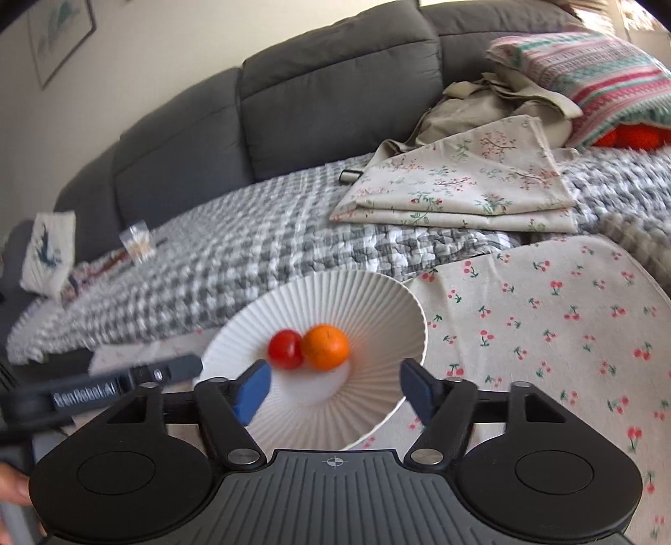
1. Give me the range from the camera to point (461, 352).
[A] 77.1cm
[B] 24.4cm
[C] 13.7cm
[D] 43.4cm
B
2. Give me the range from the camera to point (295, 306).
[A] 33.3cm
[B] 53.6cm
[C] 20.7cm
A
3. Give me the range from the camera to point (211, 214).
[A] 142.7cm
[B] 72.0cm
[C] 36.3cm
B
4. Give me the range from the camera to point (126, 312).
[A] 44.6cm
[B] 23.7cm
A
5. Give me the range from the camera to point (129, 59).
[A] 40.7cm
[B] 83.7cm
B
